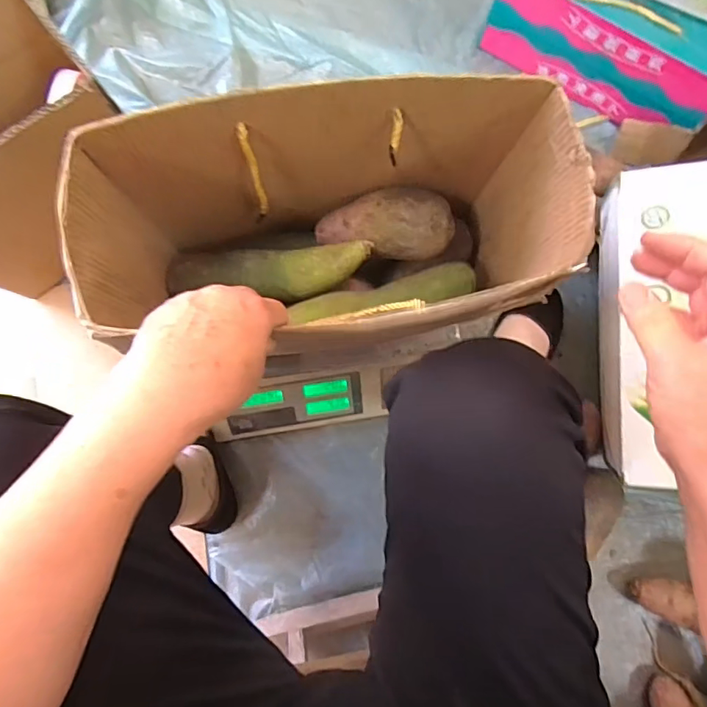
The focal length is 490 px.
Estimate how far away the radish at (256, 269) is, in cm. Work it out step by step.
Edge pixels: (166, 280), (360, 266)
Physical size: about 20.0 cm
Size in the image = sqrt((360 - 166)^2 + (280 - 266)^2) = 195 px
Depth = focal length * physical size / size in the image = 490 * 20.0 / 195 = 50.3 cm
